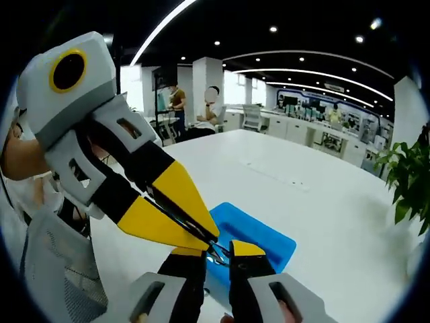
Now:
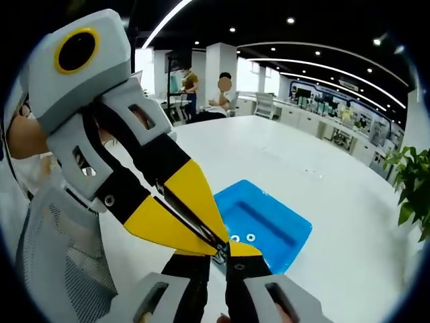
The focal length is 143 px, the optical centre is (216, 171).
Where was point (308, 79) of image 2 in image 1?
[294, 86]
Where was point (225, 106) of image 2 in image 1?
[213, 121]
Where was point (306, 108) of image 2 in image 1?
[293, 116]
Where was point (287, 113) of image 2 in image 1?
[275, 123]
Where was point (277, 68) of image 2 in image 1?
[263, 79]
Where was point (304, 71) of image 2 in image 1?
[289, 79]
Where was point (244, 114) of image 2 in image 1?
[232, 128]
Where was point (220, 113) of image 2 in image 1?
[208, 128]
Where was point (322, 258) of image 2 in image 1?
[311, 271]
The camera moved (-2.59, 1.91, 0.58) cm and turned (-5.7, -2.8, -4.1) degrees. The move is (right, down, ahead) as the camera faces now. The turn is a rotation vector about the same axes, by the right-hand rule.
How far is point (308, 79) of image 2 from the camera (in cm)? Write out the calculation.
Match in image 1: (294, 86)
Lens distortion: too large to triangulate
Estimated depth: about 422.3 cm
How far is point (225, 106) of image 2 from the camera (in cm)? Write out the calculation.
Match in image 1: (213, 121)
Lens distortion: too large to triangulate
Estimated depth: about 202.3 cm
